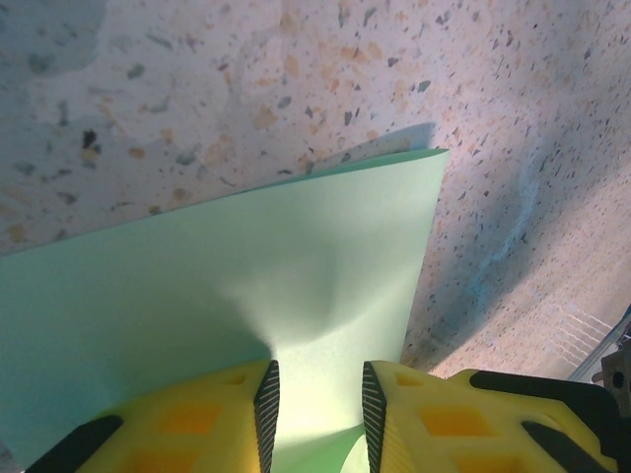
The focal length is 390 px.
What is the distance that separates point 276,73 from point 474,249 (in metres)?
0.100

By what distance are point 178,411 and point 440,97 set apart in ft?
0.273

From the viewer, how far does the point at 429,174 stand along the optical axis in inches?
3.66

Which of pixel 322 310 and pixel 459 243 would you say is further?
pixel 459 243

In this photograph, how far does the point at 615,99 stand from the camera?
15.1 centimetres

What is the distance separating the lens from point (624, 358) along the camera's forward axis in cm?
13.2

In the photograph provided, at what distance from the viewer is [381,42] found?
0.231ft

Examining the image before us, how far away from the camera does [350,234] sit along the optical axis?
0.086 m

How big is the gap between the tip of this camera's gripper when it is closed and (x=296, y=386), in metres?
0.013

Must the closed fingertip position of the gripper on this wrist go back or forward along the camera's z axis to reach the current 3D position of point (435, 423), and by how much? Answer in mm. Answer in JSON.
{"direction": "back", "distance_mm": 31}

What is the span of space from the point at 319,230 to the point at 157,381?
0.043 m

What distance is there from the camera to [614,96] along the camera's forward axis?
0.149 meters

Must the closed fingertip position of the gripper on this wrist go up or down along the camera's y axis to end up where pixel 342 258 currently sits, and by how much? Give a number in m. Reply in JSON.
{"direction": "up", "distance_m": 0.029}

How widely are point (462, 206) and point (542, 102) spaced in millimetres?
41

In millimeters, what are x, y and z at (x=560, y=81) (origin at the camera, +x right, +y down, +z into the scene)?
(76, -48, 118)

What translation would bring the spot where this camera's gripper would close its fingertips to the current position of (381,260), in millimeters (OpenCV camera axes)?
(15, -28, 5)

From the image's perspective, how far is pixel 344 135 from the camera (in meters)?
0.075

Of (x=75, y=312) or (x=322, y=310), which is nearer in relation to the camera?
(x=75, y=312)

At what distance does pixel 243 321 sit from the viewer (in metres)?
0.079

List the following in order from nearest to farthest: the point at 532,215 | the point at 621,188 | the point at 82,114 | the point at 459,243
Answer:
1. the point at 82,114
2. the point at 459,243
3. the point at 532,215
4. the point at 621,188

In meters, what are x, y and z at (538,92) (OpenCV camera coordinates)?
(0.066, -0.043, 0.113)

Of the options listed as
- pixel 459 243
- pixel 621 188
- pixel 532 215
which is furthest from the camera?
pixel 621 188

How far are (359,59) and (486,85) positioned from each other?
4.4 cm

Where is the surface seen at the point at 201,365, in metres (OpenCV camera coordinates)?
(-0.023, 0.026, 0.078)

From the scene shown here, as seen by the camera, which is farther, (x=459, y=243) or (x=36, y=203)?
(x=459, y=243)

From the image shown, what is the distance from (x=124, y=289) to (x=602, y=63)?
0.161 meters

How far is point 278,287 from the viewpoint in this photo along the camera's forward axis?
0.080 metres
